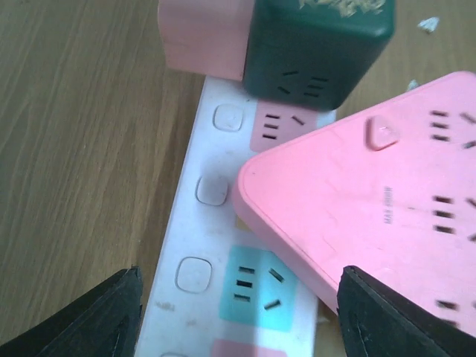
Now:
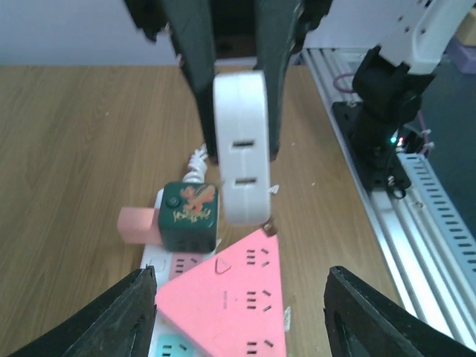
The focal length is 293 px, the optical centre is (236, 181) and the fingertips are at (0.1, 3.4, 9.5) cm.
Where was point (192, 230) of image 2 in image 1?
[334, 40]
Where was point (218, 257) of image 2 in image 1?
[373, 116]
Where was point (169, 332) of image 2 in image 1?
[250, 245]
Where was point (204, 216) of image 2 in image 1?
[370, 8]
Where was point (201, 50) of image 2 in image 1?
out of view
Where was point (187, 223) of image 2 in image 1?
[329, 17]
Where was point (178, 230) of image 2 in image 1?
[297, 38]
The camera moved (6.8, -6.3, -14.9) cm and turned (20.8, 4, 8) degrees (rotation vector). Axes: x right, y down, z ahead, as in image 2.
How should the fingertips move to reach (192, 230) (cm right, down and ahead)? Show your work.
Match in image 1: (334, 40)
Lens distortion: small
With the camera's turn undone = (334, 40) rotated by (-20.8, -4, -8) degrees = (292, 148)
Parallax in x = 292 − 192 = 100 px
Pixels from centre = 292 − 236 = 56 px
Depth = (focal length × move right − pixels from centre × move ahead) ÷ parallax = (293 × 6.8 − 56 × (-14.9)) ÷ 100 = (1992.4 − (-834.4)) ÷ 100 = 2826.8 ÷ 100 = 28.3 cm
Right of the camera = (x − centre x) × depth ÷ focal length = (192 − 236) × 28.3 ÷ 293 = -4.2 cm
Down from the camera = (y − centre y) × depth ÷ focal length = (230 − 181) × 28.3 ÷ 293 = 4.7 cm
From the fingertips = (right, down, depth) − fingertips = (-4.2, 4.7, 28.3) − (0.1, 3.4, 9.5) = (-4.3, 1.3, 18.8) cm
Between the fingers? no
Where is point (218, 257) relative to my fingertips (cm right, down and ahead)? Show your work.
Match in image 1: (373, 116)
Lens distortion: small
With the camera's turn undone = (373, 116) rotated by (-20.8, -4, -8) degrees = (343, 208)
Parallax in x = 343 − 218 = 125 px
Pixels from centre = 343 − 236 = 107 px
Depth = (focal length × move right − pixels from centre × move ahead) ÷ parallax = (293 × 6.8 − 107 × (-14.9)) ÷ 125 = (1992.4 − (-1594.3)) ÷ 125 = 3586.7 ÷ 125 = 28.7 cm
Right of the camera = (x − centre x) × depth ÷ focal length = (218 − 236) × 28.7 ÷ 293 = -1.8 cm
Down from the camera = (y − centre y) × depth ÷ focal length = (257 − 181) × 28.7 ÷ 293 = 7.4 cm
From the fingertips = (right, down, depth) − fingertips = (-1.8, 7.4, 28.7) − (0.1, 3.4, 9.5) = (-1.9, 4.0, 19.2) cm
Between the fingers? no
